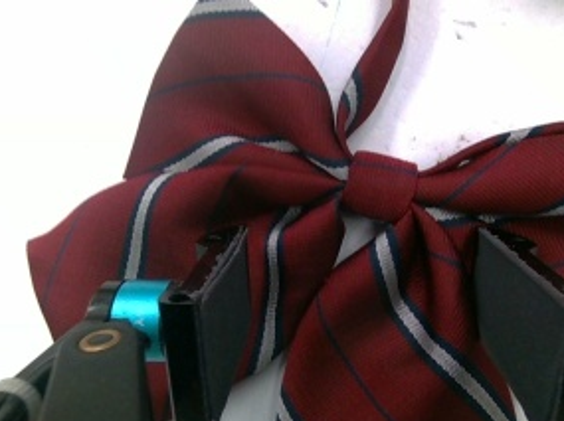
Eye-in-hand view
<question>To tow the knot further from the centre of the photo, which side of it should the rope be tied to, right or left? Return JSON.</question>
<answer>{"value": "right"}</answer>
<question>Reading the picture as a north-up map, is the necktie further north than the knot? Return JSON.</question>
<answer>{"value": "no"}</answer>
